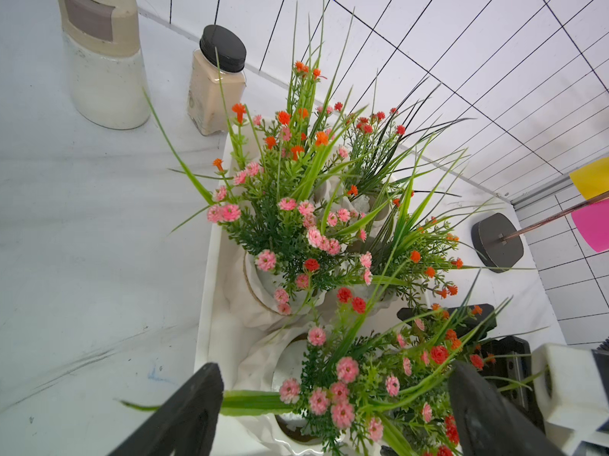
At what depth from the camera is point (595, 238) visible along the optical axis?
1.350 feet

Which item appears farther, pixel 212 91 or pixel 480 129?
pixel 480 129

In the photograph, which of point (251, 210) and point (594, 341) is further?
point (594, 341)

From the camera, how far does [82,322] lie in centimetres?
21.7

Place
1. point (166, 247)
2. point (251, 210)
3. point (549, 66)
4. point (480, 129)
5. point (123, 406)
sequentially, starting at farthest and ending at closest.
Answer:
point (480, 129) → point (549, 66) → point (166, 247) → point (123, 406) → point (251, 210)

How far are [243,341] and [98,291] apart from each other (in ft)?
0.411

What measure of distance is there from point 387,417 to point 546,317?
0.701m

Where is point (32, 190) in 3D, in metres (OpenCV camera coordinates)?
(-0.223, -0.029, 0.236)

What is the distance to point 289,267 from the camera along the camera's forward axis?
0.567ft

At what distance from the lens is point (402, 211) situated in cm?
21.5

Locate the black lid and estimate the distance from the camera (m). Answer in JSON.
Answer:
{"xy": [224, 49], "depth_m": 0.253}

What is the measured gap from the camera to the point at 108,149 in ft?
0.905

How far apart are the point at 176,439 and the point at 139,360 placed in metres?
0.184

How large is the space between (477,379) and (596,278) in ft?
2.826

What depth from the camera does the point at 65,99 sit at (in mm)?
277

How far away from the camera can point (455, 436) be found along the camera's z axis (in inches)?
5.87

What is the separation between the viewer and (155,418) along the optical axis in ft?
0.232

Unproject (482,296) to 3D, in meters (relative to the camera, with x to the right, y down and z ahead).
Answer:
(0.360, 0.129, 0.484)
